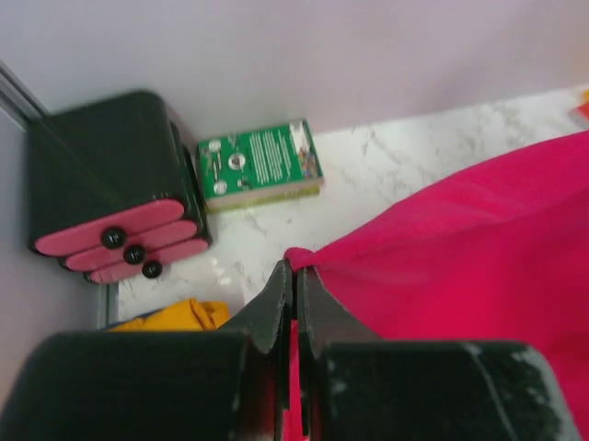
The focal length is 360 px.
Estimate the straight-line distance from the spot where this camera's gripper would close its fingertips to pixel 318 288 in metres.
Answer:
0.041

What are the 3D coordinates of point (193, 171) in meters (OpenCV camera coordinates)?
(-0.184, -0.088, 0.624)

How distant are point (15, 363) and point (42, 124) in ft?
1.022

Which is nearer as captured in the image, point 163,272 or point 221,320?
point 221,320

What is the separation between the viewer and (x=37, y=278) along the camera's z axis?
1.526 feet

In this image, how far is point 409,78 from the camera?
611 millimetres

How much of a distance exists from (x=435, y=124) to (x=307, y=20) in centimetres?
33.8

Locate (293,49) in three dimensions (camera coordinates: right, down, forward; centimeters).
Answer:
(-1.0, -24.9, 51.5)

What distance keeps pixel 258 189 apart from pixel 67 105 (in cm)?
30.2

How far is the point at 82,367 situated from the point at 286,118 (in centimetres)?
63.7

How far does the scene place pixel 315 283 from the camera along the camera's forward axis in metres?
0.113

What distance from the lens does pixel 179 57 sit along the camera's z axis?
1.609 feet

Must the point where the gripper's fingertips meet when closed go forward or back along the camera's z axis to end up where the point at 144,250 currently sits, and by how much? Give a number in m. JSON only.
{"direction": "forward", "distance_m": 0.352}

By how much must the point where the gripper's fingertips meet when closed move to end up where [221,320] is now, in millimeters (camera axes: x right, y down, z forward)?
(-97, 105, 303)

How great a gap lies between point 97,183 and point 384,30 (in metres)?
0.445

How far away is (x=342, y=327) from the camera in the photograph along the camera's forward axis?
8.0 centimetres

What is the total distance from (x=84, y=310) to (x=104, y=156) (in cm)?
23.9

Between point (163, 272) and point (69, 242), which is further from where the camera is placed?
point (163, 272)

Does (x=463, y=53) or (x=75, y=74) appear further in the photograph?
(x=463, y=53)

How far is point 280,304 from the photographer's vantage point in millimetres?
95

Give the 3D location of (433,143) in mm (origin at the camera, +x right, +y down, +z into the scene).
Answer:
(251, -147, 672)

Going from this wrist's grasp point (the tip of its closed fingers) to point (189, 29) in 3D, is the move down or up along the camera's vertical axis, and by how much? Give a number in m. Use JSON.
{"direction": "up", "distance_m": 0.266}

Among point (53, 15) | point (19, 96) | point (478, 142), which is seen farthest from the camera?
point (478, 142)

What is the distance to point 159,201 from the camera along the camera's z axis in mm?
436

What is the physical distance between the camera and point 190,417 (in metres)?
0.029

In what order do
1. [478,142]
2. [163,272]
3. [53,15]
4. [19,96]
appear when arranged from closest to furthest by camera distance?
[53,15] → [19,96] → [163,272] → [478,142]

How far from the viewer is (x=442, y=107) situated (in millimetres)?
692
